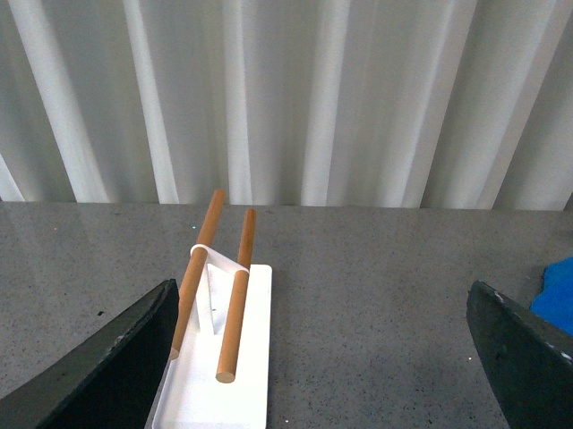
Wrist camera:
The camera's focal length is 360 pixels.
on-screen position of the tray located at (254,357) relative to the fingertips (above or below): below
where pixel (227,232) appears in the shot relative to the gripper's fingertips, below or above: above
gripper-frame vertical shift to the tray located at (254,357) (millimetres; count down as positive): 263
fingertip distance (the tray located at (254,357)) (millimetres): 328
